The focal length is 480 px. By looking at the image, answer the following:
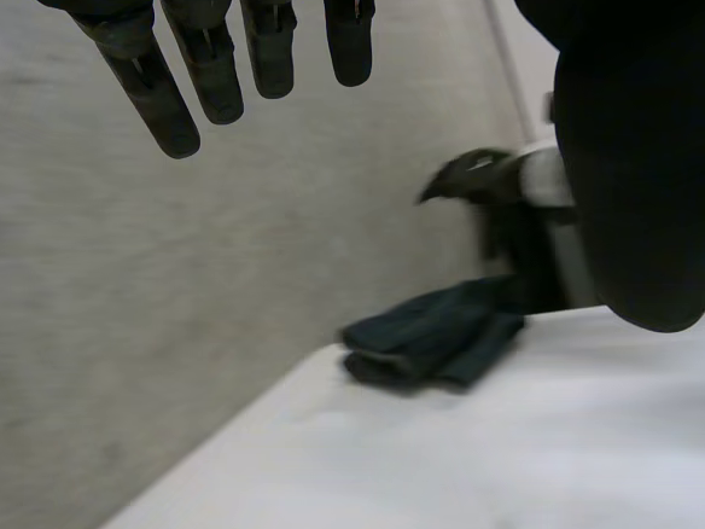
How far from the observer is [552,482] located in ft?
1.257

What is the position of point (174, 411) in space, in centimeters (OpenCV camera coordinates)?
(-26.2, 21.6, 70.4)

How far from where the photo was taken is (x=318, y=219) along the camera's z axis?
104.3 cm

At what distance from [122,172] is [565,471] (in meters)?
0.686

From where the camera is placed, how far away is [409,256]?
1328 millimetres

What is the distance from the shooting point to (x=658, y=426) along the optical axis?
39.6 centimetres

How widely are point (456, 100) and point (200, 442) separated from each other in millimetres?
1554

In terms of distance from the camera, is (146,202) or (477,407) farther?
(146,202)

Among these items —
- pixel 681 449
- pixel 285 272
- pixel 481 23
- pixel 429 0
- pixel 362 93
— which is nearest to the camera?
pixel 681 449

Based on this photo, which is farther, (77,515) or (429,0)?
(429,0)

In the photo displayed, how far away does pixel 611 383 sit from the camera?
0.479m

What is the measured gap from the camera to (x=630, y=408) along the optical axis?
430 mm

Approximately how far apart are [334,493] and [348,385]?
25.0cm

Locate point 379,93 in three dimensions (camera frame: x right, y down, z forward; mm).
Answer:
(79, -492, 1355)

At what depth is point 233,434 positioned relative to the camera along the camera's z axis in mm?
717

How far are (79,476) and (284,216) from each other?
1.817 feet

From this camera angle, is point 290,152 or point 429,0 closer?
point 290,152

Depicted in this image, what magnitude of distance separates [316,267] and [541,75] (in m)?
1.812

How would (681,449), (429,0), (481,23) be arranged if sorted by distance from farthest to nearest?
(481,23) > (429,0) > (681,449)

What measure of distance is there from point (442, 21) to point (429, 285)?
112.9 centimetres

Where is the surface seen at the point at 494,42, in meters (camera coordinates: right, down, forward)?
(0.714, -1.116, 2.343)

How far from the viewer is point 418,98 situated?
5.086 feet

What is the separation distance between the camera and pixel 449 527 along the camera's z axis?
0.379 meters
